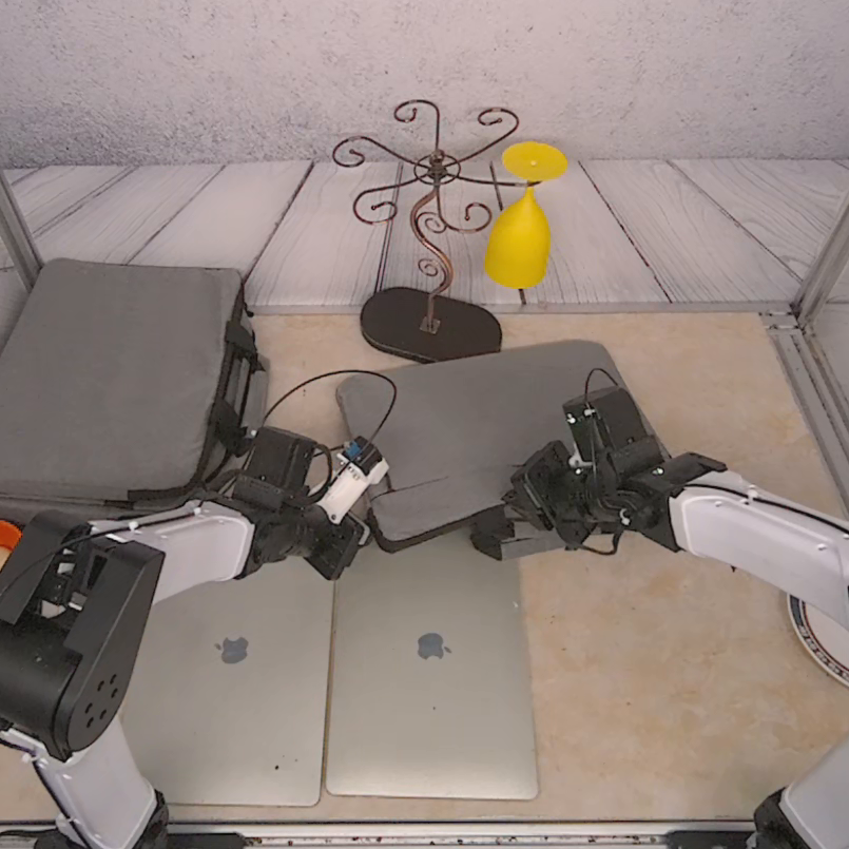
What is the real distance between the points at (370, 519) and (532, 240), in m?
0.391
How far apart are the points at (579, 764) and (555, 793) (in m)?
0.038
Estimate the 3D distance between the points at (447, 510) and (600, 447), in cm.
24.5
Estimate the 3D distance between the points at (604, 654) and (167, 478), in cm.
54.2
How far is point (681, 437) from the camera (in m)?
1.079
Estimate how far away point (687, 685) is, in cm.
86.6
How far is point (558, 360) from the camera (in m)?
1.149
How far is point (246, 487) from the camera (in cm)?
77.6
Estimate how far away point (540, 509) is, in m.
0.820
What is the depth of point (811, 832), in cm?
62.5
